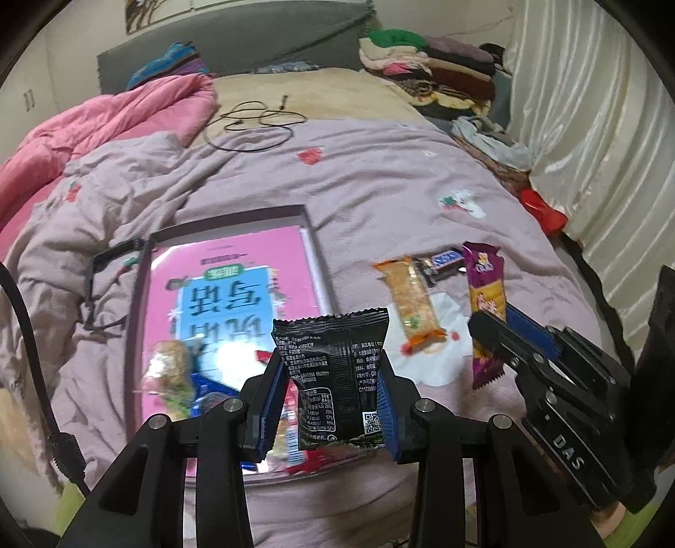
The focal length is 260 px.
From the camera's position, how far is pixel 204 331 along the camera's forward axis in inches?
10.05

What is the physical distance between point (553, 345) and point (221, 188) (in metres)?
0.479

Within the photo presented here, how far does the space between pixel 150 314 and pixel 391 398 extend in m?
0.296

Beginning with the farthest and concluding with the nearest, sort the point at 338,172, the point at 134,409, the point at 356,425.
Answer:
1. the point at 338,172
2. the point at 134,409
3. the point at 356,425

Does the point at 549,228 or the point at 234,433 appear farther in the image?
the point at 549,228

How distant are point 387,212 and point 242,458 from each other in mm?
376

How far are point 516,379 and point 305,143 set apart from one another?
570 mm

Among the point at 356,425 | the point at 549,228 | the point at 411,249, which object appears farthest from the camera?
the point at 549,228

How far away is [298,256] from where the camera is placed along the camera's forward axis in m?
0.319

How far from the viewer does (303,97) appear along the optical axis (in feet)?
2.630

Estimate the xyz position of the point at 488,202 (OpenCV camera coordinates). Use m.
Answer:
(0.306, -0.168, 0.425)

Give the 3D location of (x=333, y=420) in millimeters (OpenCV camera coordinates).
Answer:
(1, 58, 104)

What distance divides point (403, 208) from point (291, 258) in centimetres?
20.2

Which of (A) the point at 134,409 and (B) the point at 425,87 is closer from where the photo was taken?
(A) the point at 134,409

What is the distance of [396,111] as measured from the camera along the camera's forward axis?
0.754m

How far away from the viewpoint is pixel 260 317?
27.1cm

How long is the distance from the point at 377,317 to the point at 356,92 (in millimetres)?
1154

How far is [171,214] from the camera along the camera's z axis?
1.105ft

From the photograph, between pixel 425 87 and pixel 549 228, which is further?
pixel 425 87

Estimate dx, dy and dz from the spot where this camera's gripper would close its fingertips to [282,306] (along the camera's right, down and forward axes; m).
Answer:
(-0.055, -0.015, 0.149)

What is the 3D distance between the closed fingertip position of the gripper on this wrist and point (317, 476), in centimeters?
14.5

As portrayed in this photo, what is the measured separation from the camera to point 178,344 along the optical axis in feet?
0.723

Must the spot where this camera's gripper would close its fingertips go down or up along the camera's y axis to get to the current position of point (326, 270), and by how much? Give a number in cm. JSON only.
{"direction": "up", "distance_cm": 5.4}

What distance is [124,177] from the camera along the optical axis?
351 millimetres

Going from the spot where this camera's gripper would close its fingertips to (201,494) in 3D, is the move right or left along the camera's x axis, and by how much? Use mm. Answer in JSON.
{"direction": "left", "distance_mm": 31}

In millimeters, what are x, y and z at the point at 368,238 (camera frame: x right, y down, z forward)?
(48, -68, 347)

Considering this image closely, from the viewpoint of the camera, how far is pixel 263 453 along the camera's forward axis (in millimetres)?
67
